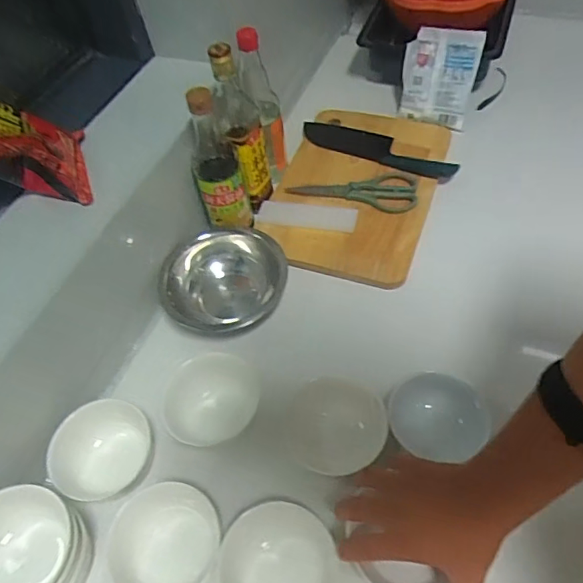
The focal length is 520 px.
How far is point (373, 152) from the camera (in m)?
0.856
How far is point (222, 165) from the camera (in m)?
0.667
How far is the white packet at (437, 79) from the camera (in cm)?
88.4
